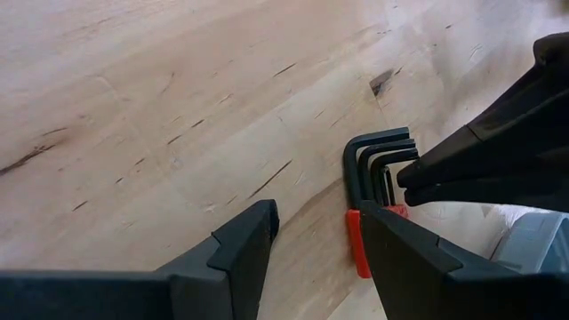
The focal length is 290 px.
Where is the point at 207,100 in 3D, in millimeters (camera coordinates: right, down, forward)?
(-26, -20, 94)

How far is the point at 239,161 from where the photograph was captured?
0.331 ft

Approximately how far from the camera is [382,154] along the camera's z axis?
5.29 inches

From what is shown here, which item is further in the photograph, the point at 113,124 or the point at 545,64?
the point at 545,64

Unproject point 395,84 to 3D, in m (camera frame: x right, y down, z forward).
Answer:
(0.052, -0.038, 0.138)

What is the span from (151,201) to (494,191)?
0.12m

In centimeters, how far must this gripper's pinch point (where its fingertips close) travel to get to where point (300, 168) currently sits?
1.8

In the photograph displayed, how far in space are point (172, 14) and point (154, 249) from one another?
0.237 feet

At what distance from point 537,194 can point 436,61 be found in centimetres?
8.2

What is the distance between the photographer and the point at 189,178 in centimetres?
9.3

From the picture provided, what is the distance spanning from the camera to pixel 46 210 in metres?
0.07

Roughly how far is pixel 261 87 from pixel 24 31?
0.07 m

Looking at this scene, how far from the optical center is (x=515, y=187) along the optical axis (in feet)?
0.35

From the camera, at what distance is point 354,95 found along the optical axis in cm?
12.5

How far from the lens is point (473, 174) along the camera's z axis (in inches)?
4.43

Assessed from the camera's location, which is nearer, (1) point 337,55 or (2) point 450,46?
(1) point 337,55

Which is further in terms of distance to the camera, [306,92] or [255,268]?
[306,92]

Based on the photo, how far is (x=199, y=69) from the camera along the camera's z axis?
0.304 ft

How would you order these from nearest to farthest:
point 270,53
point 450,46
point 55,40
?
point 55,40 → point 270,53 → point 450,46

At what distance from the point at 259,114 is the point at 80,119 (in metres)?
0.05

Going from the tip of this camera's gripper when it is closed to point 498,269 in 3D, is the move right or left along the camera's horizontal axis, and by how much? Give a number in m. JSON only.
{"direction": "right", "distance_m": 0.033}

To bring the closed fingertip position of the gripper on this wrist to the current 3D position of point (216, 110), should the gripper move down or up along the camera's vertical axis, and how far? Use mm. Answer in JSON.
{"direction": "up", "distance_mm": 36}

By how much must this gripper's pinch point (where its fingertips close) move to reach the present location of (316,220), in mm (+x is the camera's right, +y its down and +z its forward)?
(2, 5, 9)

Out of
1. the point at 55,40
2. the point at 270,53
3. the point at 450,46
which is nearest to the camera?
the point at 55,40

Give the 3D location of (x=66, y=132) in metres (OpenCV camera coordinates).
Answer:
(-0.059, -0.008, 0.076)

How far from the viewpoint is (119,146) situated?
0.270ft

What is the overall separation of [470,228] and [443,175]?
8.6cm
